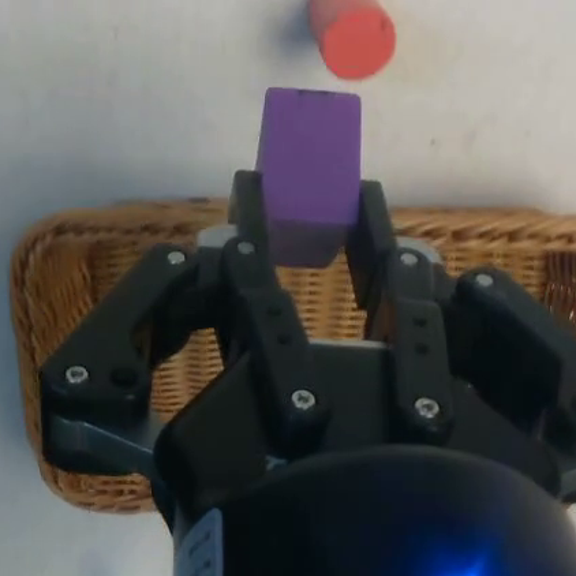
If this photo were cut into a left photo and a right photo, which one, left or right, would the wicker basket near (73, 255) mostly be missing from?
A. left B. right
=> B.
If someone blew on the wicker basket near (73, 255) from the side facing the middle of the photo, which way would it drift in the image, right or left?
A. left B. right
=> A.
